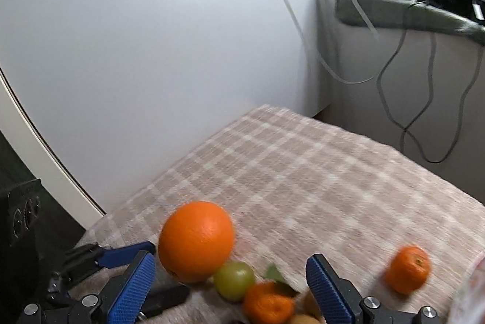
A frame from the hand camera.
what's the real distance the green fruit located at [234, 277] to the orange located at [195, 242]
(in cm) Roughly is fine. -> Approx. 4 cm.
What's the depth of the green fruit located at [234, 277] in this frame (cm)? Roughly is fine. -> Approx. 17 cm.
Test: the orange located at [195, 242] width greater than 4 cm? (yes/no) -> Yes.
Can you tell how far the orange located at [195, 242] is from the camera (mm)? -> Approx. 171 mm.
